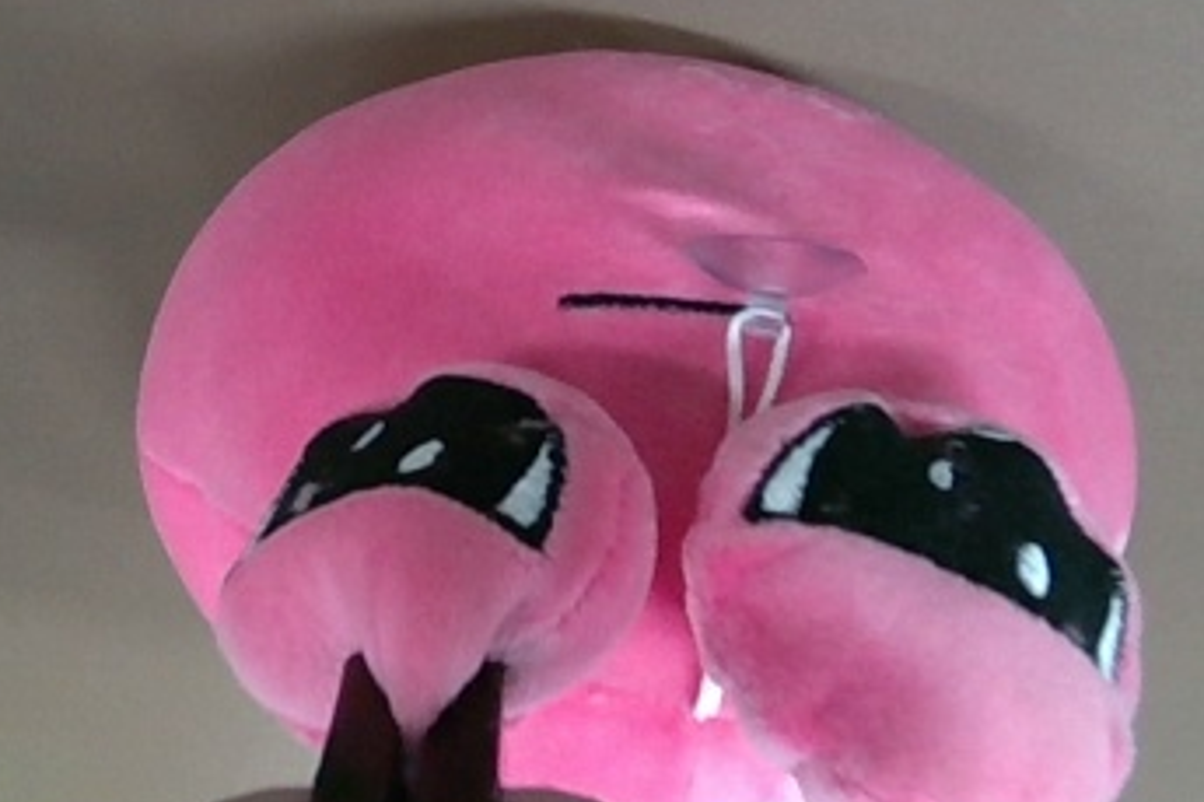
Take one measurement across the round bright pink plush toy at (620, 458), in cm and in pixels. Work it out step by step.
Actual size ≈ 17.6 cm
Edge pixels: (140, 448), (1130, 469)
Apparent size = √((1130 − 140)² + (469 − 448)²) = 990 px
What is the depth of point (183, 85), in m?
0.303
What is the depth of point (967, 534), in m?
0.159
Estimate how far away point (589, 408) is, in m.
0.174
